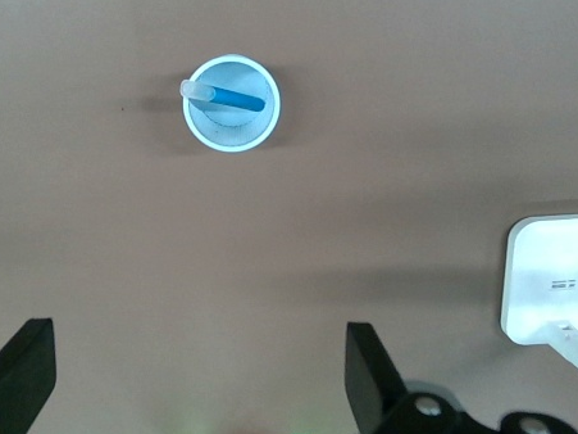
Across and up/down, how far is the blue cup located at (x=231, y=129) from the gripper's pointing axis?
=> 0.008 m to the right and 0.042 m up
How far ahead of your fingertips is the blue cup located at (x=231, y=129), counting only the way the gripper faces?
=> approx. 0.392 m
